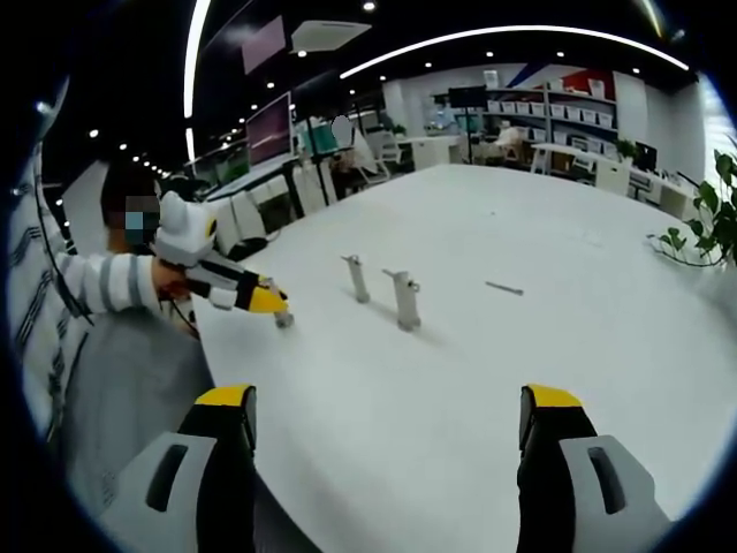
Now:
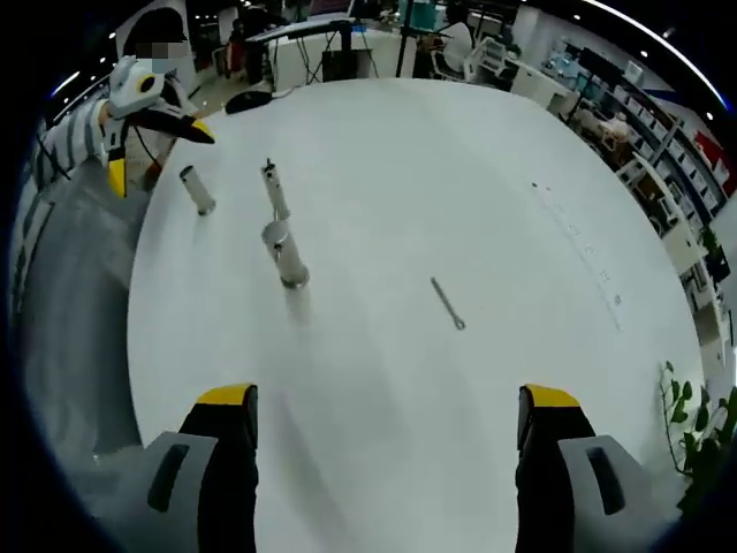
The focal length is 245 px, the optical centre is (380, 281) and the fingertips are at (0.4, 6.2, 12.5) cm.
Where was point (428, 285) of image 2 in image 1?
[485, 286]
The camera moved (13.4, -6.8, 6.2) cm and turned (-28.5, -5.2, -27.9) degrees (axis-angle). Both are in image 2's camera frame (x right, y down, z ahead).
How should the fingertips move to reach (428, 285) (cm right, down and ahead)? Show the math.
Same point in image 1: (485, 286)
Lens distortion: small
With the camera's turn undone = (485, 286) rotated by (28.5, 5.2, 27.9) degrees = (535, 221)
Disparity in x = 535 - 428 = 107 px
Pixels from centre = 535 - 380 = 155 px
Depth = (focal length * move right - pixels from centre * move ahead) / disparity = (245 * 13.4 - 155 * 6.2) / 107 = (3283 - 961) / 107 = 2322 / 107 = 21.7 cm
Right of the camera = (x - centre x) * depth / focal length = (428 - 380) * 21.7 / 245 = 4.3 cm
Down from the camera = (y - centre y) * depth / focal length = (285 - 281) * 21.7 / 245 = 0.4 cm
From the fingertips = (right, down, depth) - fingertips = (4.3, 0.4, 21.7) - (0.4, 6.2, 12.5) = (3.9, -5.8, 9.2) cm
Is that point where the fingertips would close? no
